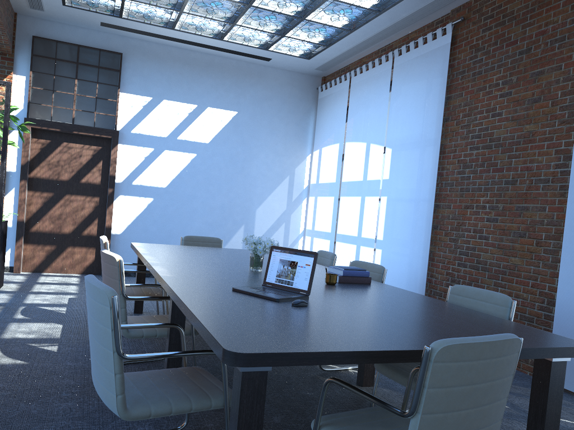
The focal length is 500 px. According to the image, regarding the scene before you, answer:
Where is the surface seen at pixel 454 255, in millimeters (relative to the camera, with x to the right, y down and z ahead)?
(1945, 235, 5754)

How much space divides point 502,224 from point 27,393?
4.48 m

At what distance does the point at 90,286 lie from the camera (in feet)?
7.31

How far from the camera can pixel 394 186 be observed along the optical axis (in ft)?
22.5

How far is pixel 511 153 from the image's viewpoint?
5080mm

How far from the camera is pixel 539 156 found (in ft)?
15.6

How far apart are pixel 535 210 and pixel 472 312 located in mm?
2247

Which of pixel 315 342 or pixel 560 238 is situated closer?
pixel 315 342

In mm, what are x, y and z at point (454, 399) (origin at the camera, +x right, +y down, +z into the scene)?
(589, 581, 1749)

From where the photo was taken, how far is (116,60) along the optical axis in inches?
321

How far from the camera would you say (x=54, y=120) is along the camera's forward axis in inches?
310

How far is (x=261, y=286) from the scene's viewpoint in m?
3.16

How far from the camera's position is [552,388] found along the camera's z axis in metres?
2.38

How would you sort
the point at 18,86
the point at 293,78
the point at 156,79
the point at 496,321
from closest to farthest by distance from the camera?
1. the point at 496,321
2. the point at 18,86
3. the point at 156,79
4. the point at 293,78

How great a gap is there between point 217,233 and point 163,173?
142 centimetres

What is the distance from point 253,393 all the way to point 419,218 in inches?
192

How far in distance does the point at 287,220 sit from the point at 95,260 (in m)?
3.50

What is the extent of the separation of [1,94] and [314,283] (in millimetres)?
4139

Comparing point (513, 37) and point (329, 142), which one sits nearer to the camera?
point (513, 37)

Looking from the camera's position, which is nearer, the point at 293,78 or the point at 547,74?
the point at 547,74

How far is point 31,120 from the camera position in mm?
7730

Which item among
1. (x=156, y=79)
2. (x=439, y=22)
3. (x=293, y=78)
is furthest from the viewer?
(x=293, y=78)

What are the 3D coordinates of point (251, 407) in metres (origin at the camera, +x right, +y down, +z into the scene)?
(-0.13, 0.63, 1.82)
